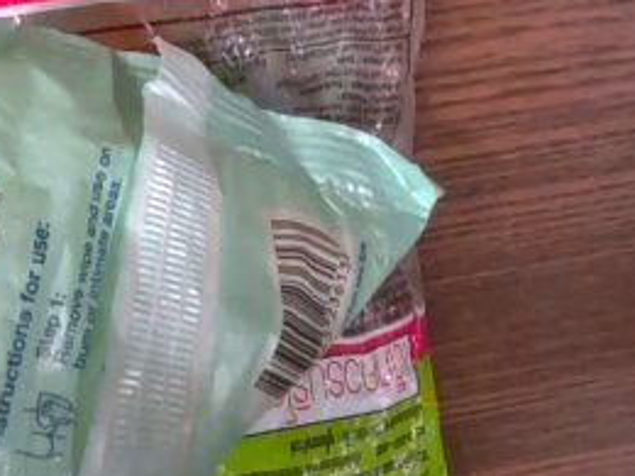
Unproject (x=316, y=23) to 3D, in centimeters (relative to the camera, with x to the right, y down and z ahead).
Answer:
(0.0, -3.4, 12.5)

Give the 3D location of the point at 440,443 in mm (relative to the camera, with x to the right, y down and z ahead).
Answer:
(24, 40, 158)

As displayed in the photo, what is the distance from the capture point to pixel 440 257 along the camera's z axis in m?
0.157

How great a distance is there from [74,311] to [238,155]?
0.031m

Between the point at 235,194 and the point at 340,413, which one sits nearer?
the point at 235,194

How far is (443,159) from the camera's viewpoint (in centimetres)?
15.0

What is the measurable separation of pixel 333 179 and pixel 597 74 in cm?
6.2

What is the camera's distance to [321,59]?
127 millimetres

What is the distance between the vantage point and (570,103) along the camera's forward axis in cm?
14.9

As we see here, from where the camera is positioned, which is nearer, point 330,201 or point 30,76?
point 30,76

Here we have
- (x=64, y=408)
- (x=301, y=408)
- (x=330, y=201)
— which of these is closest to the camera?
(x=64, y=408)

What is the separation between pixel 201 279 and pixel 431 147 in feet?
0.210

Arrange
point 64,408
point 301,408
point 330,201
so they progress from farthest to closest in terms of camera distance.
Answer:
1. point 301,408
2. point 330,201
3. point 64,408

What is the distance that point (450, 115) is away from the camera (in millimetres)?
147

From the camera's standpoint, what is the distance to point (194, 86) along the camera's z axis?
108 mm

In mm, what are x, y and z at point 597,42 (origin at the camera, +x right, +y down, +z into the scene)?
(51, -36, 146)

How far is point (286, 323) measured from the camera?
0.108 m

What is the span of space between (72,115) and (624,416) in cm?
13.7

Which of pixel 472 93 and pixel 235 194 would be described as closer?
pixel 235 194

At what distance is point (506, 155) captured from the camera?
15.1 centimetres

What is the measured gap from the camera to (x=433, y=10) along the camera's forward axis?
0.140m

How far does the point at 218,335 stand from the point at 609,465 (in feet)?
0.384
